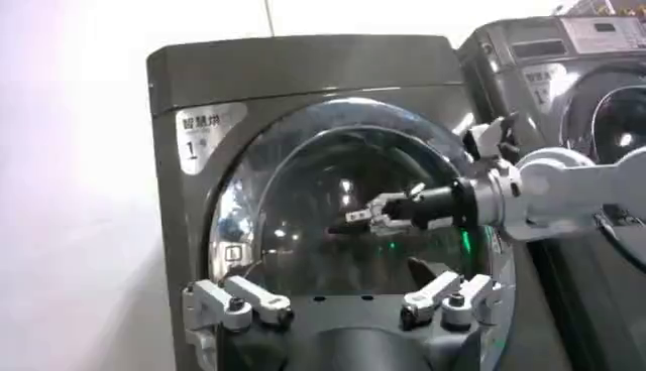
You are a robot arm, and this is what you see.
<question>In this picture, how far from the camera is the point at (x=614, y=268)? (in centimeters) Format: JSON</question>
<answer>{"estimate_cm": 66}</answer>
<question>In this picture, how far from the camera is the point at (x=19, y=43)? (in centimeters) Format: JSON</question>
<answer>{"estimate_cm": 108}</answer>
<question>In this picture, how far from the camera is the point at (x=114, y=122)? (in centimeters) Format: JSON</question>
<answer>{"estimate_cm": 107}</answer>
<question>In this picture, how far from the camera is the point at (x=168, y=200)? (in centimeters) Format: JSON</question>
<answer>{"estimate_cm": 51}</answer>
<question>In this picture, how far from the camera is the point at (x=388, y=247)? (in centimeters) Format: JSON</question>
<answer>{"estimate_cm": 56}</answer>
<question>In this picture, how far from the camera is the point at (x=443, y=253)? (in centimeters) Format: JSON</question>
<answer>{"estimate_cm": 57}</answer>
